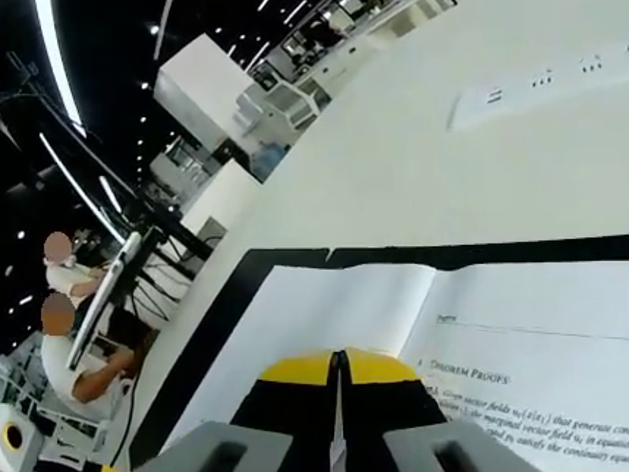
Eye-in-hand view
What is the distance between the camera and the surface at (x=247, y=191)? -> 1933 millimetres, roughly.
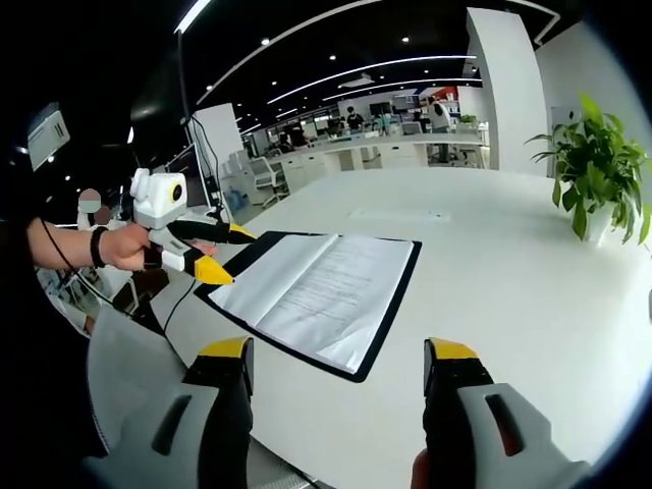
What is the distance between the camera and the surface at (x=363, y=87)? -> 4949 millimetres, roughly.
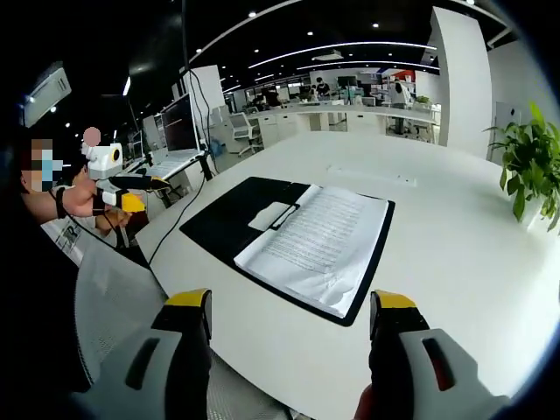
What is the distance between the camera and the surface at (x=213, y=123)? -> 3540 millimetres, roughly.
